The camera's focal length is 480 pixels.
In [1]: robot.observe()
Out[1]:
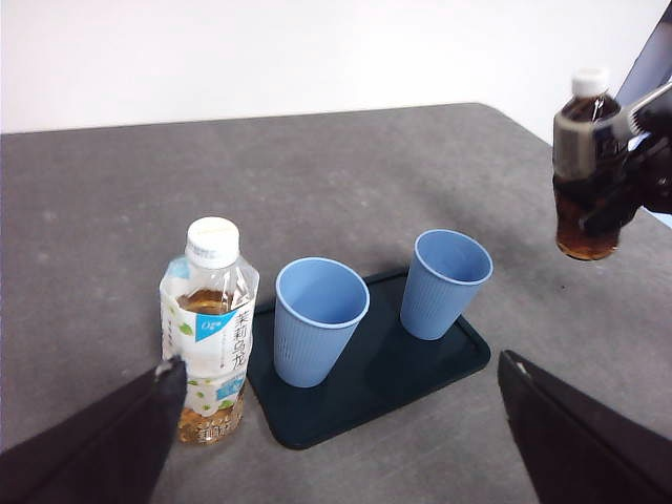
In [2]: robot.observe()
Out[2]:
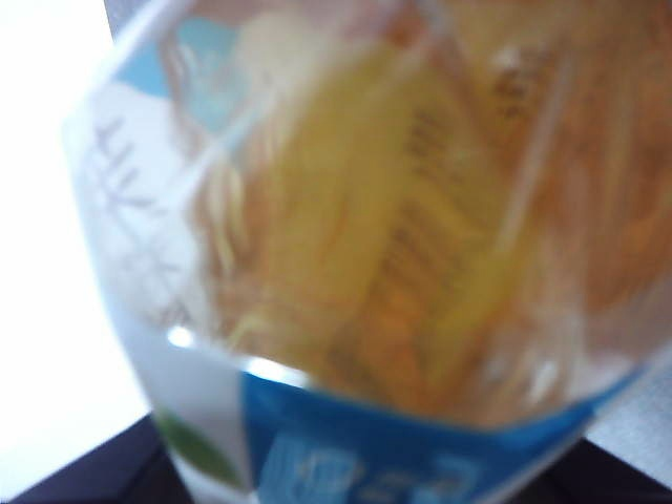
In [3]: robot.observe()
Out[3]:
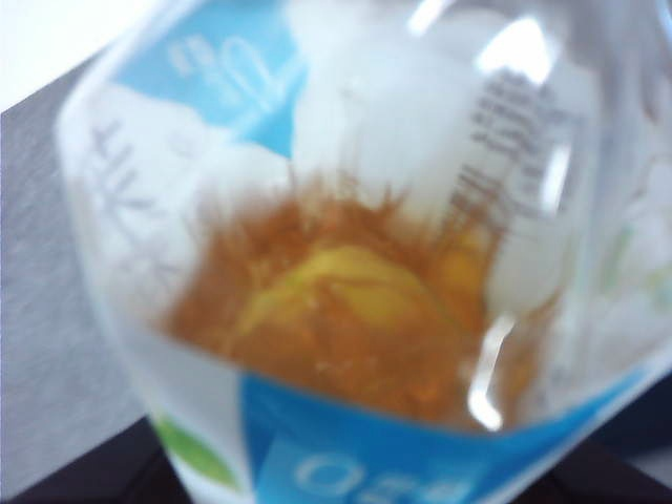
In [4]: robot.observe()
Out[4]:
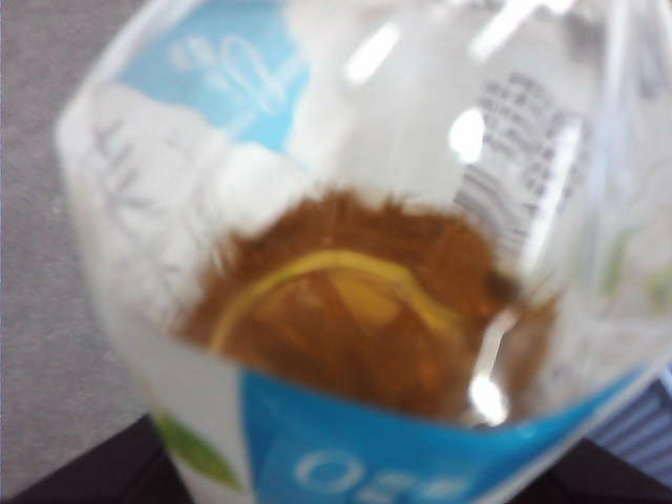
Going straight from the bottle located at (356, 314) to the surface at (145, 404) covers 116 millimeters.
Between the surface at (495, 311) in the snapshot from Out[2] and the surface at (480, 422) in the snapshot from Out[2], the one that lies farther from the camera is the surface at (495, 311) in the snapshot from Out[2].
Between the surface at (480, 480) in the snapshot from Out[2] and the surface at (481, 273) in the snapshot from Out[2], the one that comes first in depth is the surface at (480, 480) in the snapshot from Out[2].
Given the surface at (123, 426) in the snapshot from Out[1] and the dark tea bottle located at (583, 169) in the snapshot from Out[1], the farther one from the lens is the dark tea bottle located at (583, 169) in the snapshot from Out[1].
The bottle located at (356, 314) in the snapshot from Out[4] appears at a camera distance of 195 millimeters.
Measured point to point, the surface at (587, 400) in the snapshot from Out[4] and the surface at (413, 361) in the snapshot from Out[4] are 70 millimeters apart.
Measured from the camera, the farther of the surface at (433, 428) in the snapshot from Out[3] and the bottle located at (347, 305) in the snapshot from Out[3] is the bottle located at (347, 305) in the snapshot from Out[3].
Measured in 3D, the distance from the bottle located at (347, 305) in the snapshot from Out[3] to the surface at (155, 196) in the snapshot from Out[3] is 102 millimeters.
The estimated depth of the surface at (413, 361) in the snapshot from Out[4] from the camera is 183 millimeters.
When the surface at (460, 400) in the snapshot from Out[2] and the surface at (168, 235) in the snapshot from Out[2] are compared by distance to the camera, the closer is the surface at (460, 400) in the snapshot from Out[2].
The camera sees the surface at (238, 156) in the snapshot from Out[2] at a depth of 307 millimeters.
